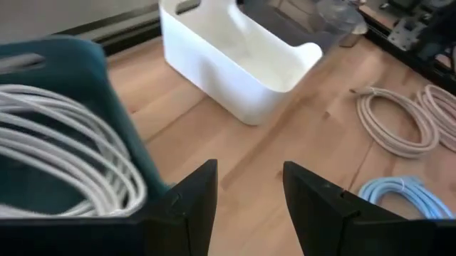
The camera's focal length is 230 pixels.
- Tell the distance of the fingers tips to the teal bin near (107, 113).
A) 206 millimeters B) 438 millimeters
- A
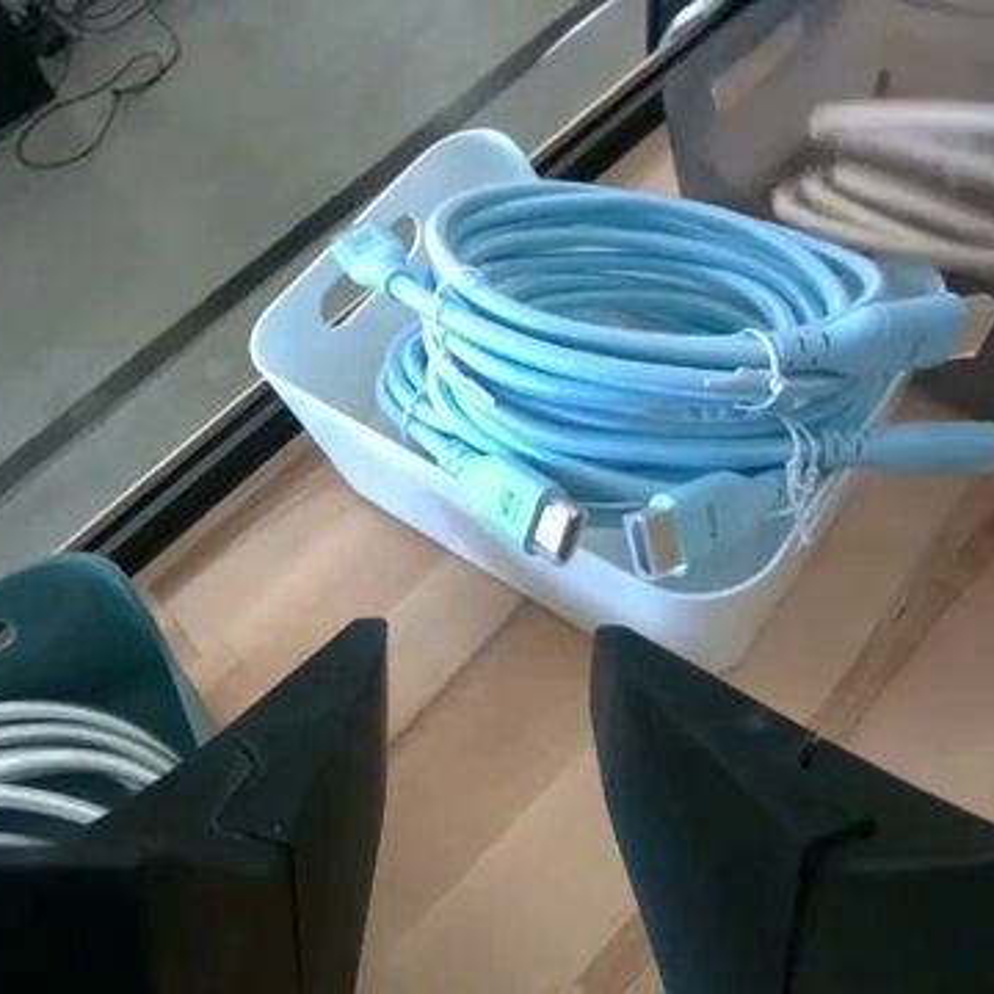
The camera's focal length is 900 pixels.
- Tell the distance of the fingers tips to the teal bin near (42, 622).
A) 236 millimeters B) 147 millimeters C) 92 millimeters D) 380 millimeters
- A
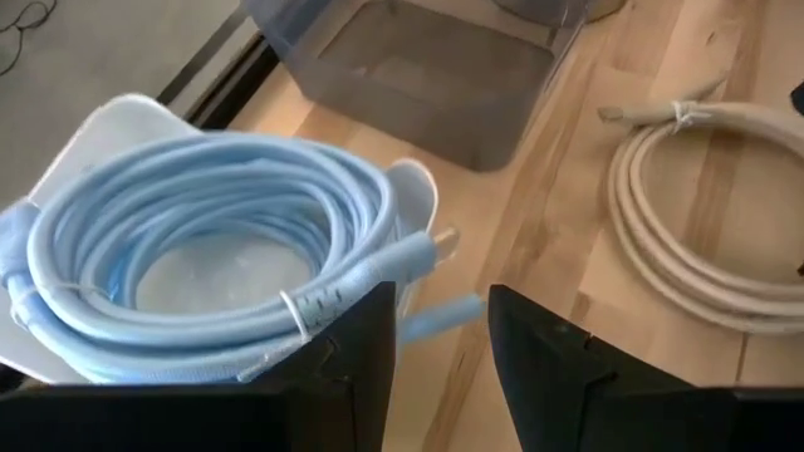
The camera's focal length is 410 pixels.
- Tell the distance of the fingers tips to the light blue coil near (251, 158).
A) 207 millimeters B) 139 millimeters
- B
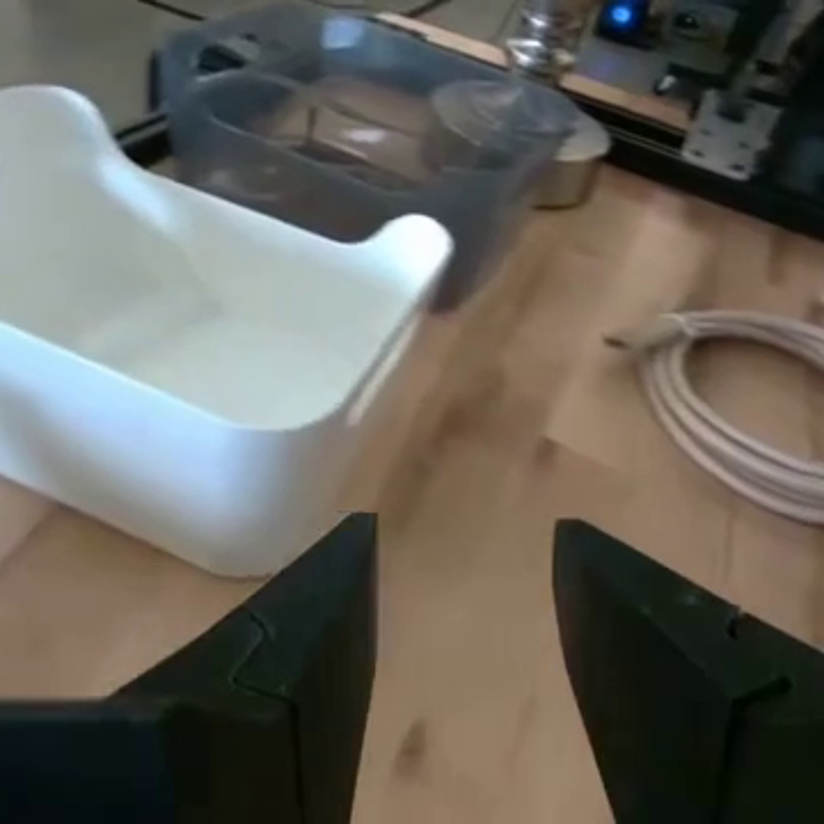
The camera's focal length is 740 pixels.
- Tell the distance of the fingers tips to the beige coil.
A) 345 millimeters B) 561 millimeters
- A
